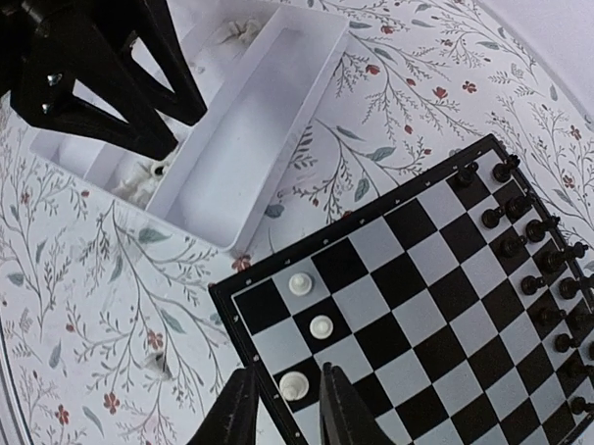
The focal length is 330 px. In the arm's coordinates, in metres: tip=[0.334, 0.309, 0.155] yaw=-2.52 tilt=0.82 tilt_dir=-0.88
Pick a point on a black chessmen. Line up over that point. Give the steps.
Black chessmen: pixel (501, 172)
Going straight down, the gripper lands at: (300, 355)
Error right in the picture: about 0.177 m
Error up in the picture: about 0.128 m
Picture right, in the arm's axes = (cos(yaw), sin(yaw)) = (cos(-2.52), sin(-2.52)) = (-0.813, -0.582)
Picture up, in the arm's axes = (-sin(yaw), cos(yaw)) = (0.582, -0.813)
Move = error right * picture right + error up * picture up = 0.177 * (-0.813, -0.582) + 0.128 * (0.582, -0.813) = (-0.069, -0.207) m
New position = tip + move = (0.334, 0.309) + (-0.069, -0.207) = (0.265, 0.102) m
Length of the move = sqrt((-0.069)^2 + (-0.207)^2) = 0.218 m
Already lined up (within 0.02 m)? 0.218 >= 0.02, so no
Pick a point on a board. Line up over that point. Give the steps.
Board: pixel (440, 341)
Going straight down, the gripper lands at: (300, 355)
Error right in the picture: about 0.100 m
Error up in the picture: about 0.001 m
Picture right, in the arm's axes = (cos(yaw), sin(yaw)) = (cos(-2.52), sin(-2.52)) = (-0.813, -0.582)
Picture up, in the arm's axes = (-sin(yaw), cos(yaw)) = (0.582, -0.813)
Move = error right * picture right + error up * picture up = 0.100 * (-0.813, -0.582) + 0.001 * (0.582, -0.813) = (-0.081, -0.059) m
New position = tip + move = (0.334, 0.309) + (-0.081, -0.059) = (0.253, 0.250) m
Length of the move = sqrt((-0.081)^2 + (-0.059)^2) = 0.100 m
Already lined up (within 0.02 m)? 0.100 >= 0.02, so no
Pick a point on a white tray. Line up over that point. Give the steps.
White tray: pixel (262, 89)
Going straight down, the gripper lands at: (300, 355)
Error right in the picture: about -0.029 m
Error up in the picture: about 0.241 m
Picture right, in the arm's axes = (cos(yaw), sin(yaw)) = (cos(-2.52), sin(-2.52)) = (-0.813, -0.582)
Picture up, in the arm's axes = (-sin(yaw), cos(yaw)) = (0.582, -0.813)
Move = error right * picture right + error up * picture up = -0.029 * (-0.813, -0.582) + 0.241 * (0.582, -0.813) = (0.164, -0.179) m
New position = tip + move = (0.334, 0.309) + (0.164, -0.179) = (0.498, 0.130) m
Length of the move = sqrt(0.164^2 + (-0.179)^2) = 0.243 m
Already lined up (within 0.02 m)? 0.243 >= 0.02, so no
